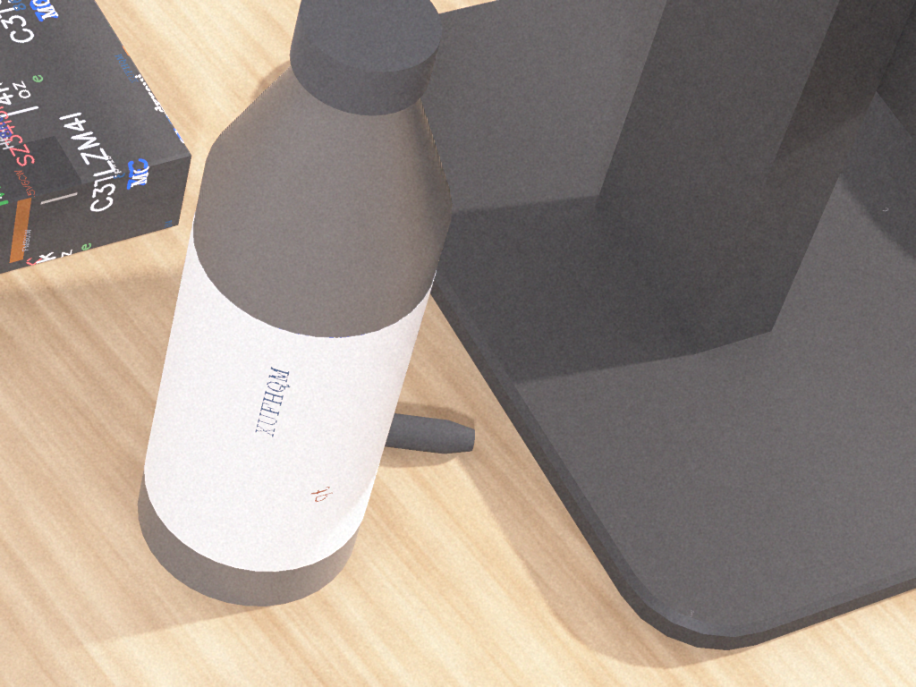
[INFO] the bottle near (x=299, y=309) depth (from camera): 65.1 cm
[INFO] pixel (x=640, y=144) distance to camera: 80.1 cm
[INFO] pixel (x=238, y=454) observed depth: 69.2 cm
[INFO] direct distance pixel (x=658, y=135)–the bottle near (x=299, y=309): 17.2 cm
